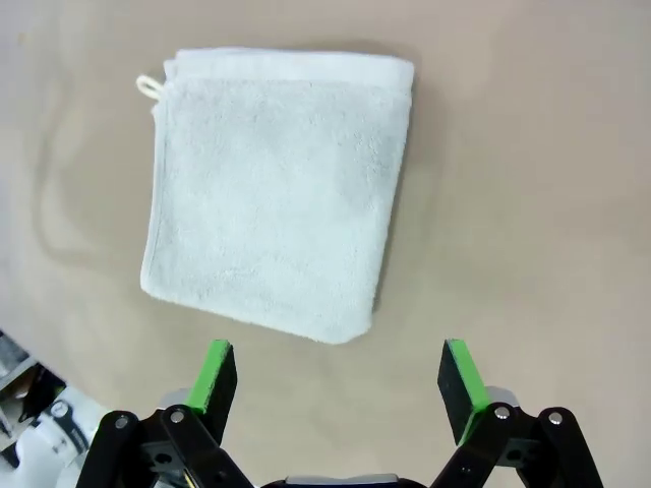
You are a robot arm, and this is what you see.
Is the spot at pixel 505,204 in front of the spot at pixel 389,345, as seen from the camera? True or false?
true
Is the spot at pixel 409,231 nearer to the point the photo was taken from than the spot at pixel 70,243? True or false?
true
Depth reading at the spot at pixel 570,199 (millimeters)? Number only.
202
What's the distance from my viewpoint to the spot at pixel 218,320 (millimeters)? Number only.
309
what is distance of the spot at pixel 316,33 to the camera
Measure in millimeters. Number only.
208
